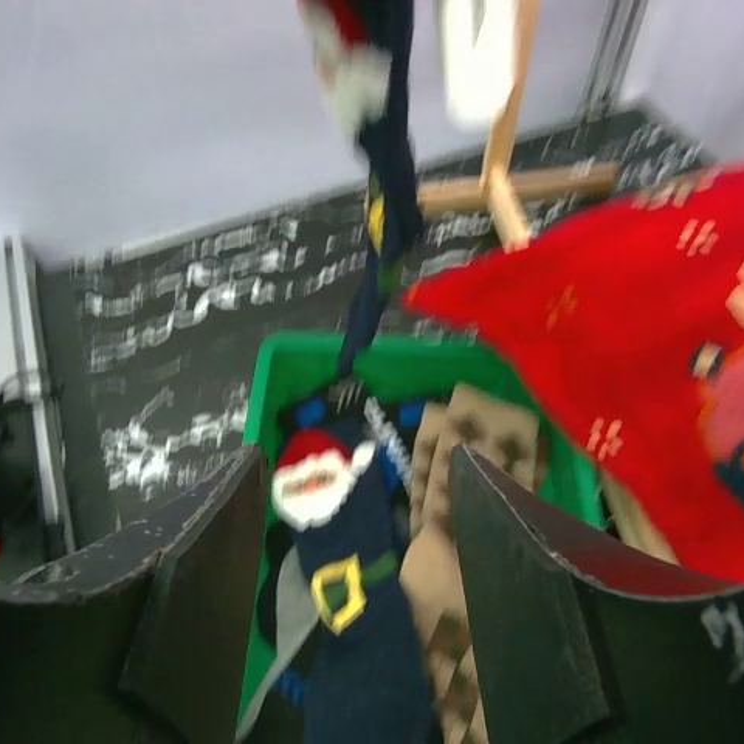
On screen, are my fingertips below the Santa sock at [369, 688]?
No

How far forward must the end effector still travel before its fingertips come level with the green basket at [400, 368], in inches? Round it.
Approx. 9 in

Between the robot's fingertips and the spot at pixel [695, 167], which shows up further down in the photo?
The robot's fingertips

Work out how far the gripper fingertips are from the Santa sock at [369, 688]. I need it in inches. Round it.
Approx. 9 in

